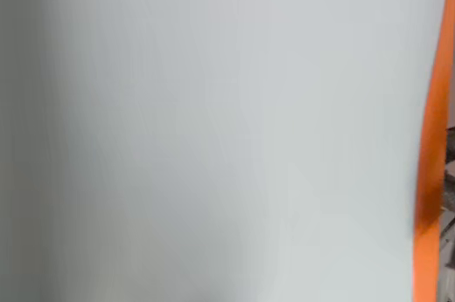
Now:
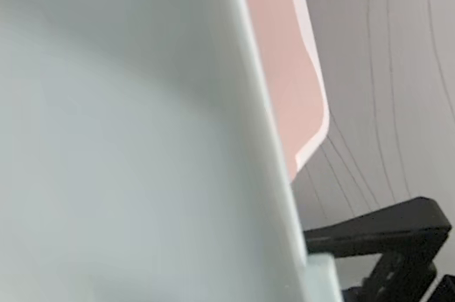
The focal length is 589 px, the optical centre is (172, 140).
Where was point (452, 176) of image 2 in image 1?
out of view
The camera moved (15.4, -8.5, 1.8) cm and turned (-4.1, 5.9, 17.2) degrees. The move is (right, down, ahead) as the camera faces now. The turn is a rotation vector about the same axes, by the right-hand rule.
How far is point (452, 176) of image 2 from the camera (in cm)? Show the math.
Same point in image 1: out of view, so can't triangulate
Depth ≈ 56.4 cm
